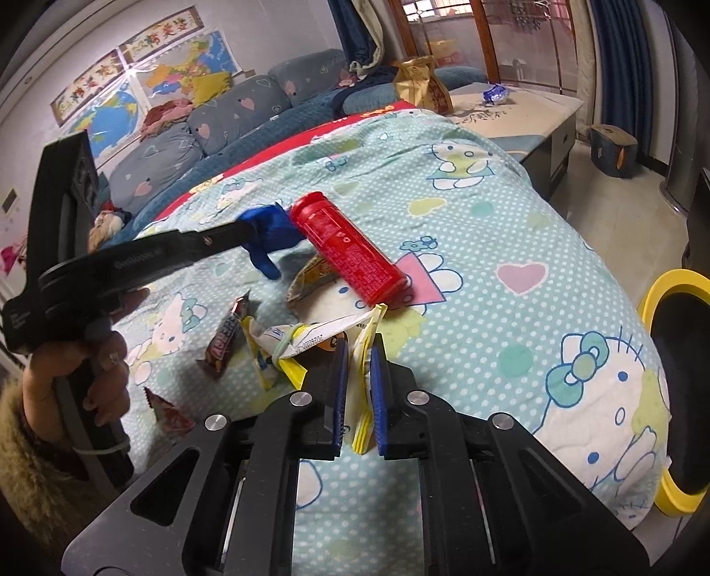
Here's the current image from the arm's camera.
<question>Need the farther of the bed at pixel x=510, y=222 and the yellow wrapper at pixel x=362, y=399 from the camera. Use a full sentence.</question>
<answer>Looking at the bed at pixel x=510, y=222 and the yellow wrapper at pixel x=362, y=399, the one further back is the bed.</answer>
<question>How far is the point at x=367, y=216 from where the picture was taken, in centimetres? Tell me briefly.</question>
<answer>From the lens, the point at x=367, y=216 is about 25.9cm away.</answer>
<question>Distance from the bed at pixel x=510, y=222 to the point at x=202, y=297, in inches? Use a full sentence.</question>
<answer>The segment joining the point at x=202, y=297 and the bed at pixel x=510, y=222 has a length of 11.7in.</answer>
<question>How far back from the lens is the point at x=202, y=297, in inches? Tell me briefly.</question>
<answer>The point at x=202, y=297 lies at roughly 10.0in from the camera.</answer>
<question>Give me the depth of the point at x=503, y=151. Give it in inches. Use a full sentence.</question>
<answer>Seen from the camera, the point at x=503, y=151 lies at a depth of 11.5in.</answer>
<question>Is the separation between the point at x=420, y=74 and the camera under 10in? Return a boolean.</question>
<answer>False</answer>
